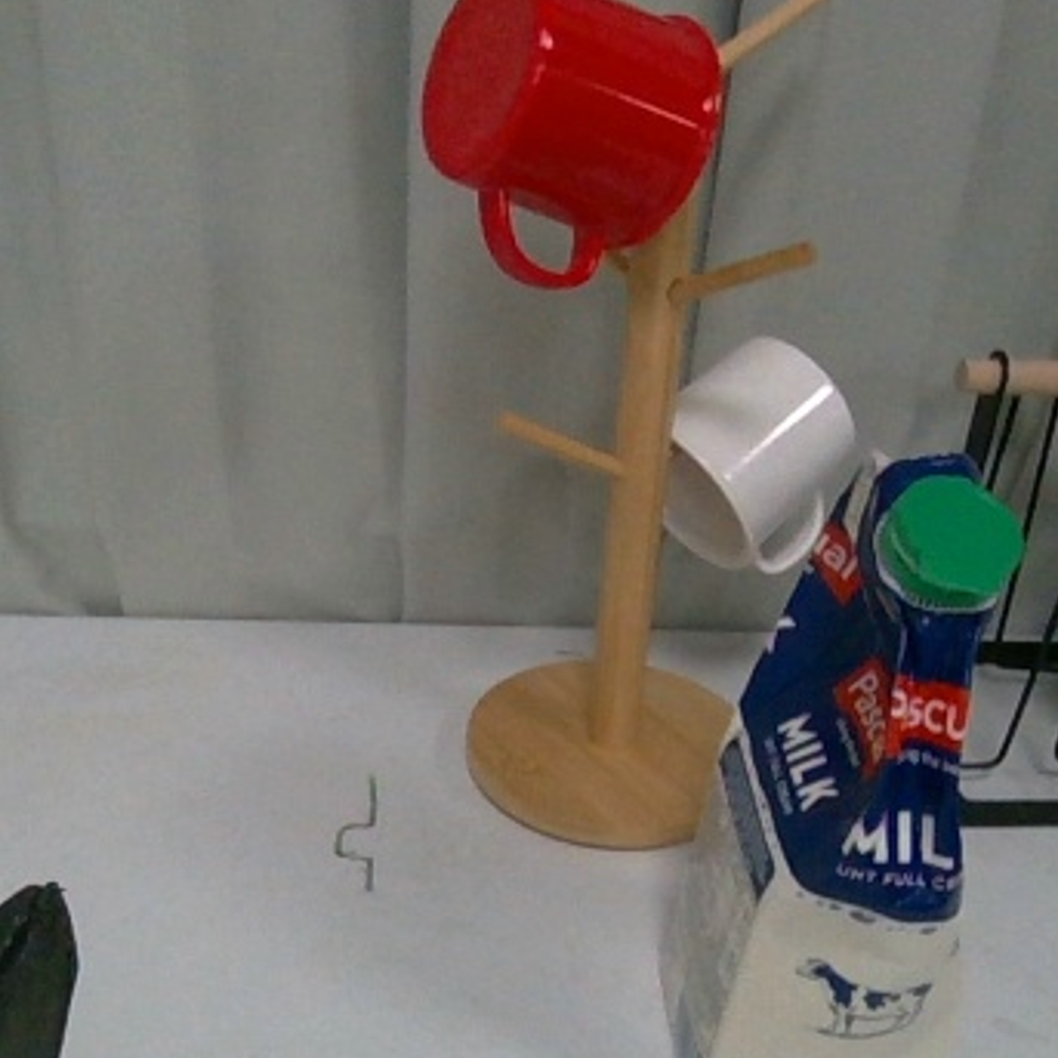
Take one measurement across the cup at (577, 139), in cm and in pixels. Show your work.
True size ≈ 9.1 cm
Endpoints: (427, 84), (691, 181)
Apparent size = √((691 − 427)² + (181 − 84)²) = 281 px
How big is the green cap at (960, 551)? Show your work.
True size ≈ 3.1 cm
Endpoints: (892, 506), (1005, 581)
Apparent size = √((1005 − 892)² + (581 − 506)²) = 136 px
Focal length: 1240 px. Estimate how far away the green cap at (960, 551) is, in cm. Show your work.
Depth = focal length × true size ÷ apparent size = 1240 × 3.1 ÷ 136 = 28.3 cm
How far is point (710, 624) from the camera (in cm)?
63.3
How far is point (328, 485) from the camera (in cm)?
58.0
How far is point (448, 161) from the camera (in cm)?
38.3
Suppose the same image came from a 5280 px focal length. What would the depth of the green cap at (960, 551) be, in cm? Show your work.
Depth = focal length × true size ÷ apparent size = 5280 × 3.1 ÷ 136 = 120.4 cm
